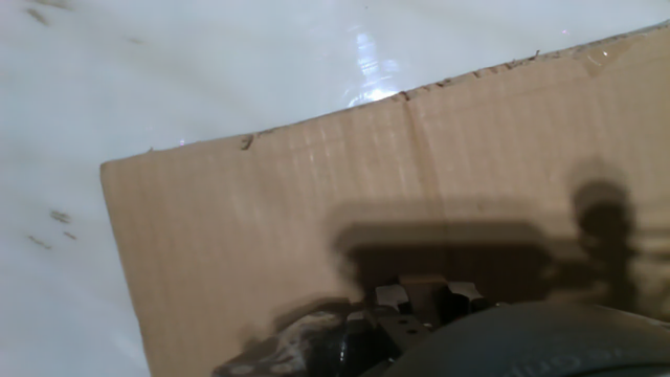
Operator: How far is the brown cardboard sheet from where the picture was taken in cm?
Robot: 22cm.
